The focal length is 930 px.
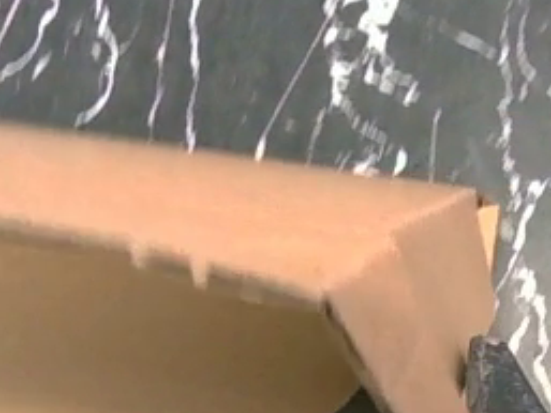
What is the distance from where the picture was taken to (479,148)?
254 millimetres

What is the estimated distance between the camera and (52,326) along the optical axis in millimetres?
268

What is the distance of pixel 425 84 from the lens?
26.3cm

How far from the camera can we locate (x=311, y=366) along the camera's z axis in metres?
0.246

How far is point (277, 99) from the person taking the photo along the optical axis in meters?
0.272

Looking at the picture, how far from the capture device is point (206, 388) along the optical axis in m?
0.253

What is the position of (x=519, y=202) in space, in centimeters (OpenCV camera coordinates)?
(6.7, -0.1, 24.8)

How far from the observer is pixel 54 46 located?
29.3cm

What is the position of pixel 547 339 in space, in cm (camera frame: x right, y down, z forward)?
(7.1, 3.5, 23.6)

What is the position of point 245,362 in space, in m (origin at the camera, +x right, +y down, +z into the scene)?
(-0.007, 0.041, 0.251)

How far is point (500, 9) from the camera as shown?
10.37 inches

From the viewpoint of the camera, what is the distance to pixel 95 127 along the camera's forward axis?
28.2 cm
